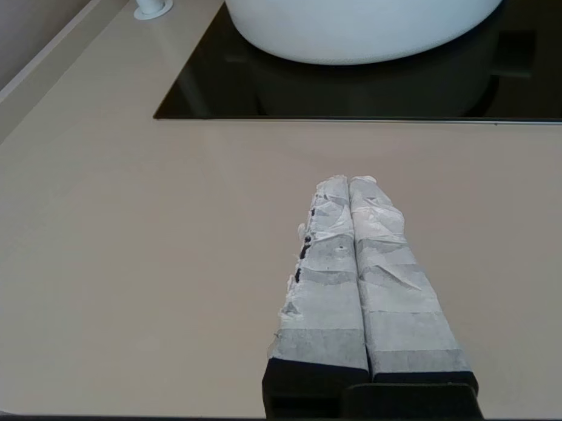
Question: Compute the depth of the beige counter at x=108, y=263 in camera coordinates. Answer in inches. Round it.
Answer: 13 inches.

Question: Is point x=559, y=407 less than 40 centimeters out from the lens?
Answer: yep

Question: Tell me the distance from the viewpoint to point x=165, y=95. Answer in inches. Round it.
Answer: Its depth is about 18 inches.

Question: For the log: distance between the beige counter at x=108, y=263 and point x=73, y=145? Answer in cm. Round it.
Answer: They're about 17 centimeters apart.

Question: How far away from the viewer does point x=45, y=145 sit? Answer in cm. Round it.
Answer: 44 centimeters from the camera.

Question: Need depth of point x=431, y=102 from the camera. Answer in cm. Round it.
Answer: It's roughly 34 centimeters from the lens.

